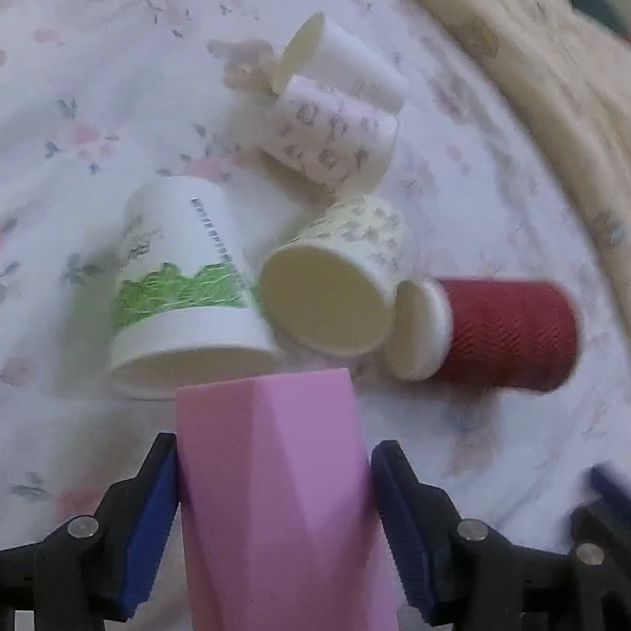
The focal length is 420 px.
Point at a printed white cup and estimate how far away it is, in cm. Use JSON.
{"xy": [189, 323], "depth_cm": 13.8}
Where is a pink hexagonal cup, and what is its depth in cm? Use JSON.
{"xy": [291, 582], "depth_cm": 9.1}
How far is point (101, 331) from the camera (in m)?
0.183
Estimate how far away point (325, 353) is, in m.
0.236
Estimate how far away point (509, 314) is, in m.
0.224
